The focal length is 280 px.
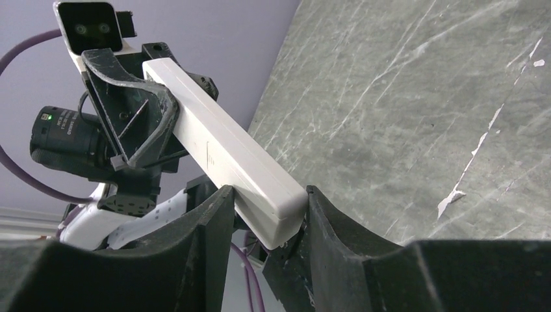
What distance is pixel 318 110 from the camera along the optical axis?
470mm

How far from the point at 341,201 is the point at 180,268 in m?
0.325

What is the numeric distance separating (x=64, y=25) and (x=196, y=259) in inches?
9.94

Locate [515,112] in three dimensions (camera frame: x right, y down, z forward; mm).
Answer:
(196, -35, 232)

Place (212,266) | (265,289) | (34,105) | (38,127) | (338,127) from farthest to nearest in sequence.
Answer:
1. (34,105)
2. (265,289)
3. (338,127)
4. (38,127)
5. (212,266)

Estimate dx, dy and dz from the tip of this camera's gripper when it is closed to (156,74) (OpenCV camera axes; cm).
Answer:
(-7.3, -7.0, 2.9)

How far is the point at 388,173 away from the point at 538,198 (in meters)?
0.135

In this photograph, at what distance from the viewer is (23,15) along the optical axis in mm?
494

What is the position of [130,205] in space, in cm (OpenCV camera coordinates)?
(-18.6, 6.3, 34.7)

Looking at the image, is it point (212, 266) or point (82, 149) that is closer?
point (212, 266)

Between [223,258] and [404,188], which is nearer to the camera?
[223,258]

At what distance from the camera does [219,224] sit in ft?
0.353

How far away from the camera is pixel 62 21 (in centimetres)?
22.6

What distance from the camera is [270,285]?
447 millimetres

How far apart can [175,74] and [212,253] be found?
12.9cm

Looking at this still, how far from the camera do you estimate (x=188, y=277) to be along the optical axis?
0.073 meters

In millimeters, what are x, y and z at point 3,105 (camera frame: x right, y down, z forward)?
(-525, -93, 529)

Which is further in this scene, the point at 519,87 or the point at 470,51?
the point at 470,51

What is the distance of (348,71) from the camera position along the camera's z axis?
1.410 feet

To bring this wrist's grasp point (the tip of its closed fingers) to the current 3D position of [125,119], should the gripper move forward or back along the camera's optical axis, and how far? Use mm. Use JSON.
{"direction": "forward", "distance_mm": 64}

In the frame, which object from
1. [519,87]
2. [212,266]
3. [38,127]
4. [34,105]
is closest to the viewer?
[212,266]

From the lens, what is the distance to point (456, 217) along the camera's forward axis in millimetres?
250

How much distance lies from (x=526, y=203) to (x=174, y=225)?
0.827ft

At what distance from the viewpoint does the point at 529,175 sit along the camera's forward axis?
0.215m

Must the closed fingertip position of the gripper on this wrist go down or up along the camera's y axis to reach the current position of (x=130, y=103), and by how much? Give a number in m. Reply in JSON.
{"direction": "up", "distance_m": 0.057}

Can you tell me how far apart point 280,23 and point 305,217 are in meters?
0.646

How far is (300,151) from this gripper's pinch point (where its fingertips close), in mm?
338
